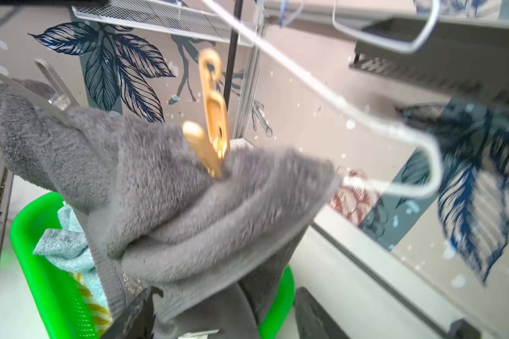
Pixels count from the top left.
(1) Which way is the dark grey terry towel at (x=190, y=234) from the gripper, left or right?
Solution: left
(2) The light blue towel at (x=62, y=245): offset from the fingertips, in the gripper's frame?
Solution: left: 20.5 centimeters / down: 9.5 centimeters / forward: 13.2 centimeters
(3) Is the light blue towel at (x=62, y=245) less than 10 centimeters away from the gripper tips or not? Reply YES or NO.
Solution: NO
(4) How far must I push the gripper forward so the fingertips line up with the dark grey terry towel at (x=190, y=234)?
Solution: ~5.1 centimeters
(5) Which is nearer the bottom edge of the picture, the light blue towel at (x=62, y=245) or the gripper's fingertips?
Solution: the gripper's fingertips
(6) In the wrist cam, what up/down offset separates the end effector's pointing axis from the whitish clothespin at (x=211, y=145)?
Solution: up: 5.0 centimeters
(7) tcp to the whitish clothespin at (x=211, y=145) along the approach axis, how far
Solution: ~5.7 centimeters
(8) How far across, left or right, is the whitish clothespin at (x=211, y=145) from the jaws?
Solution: left: 0.9 centimeters
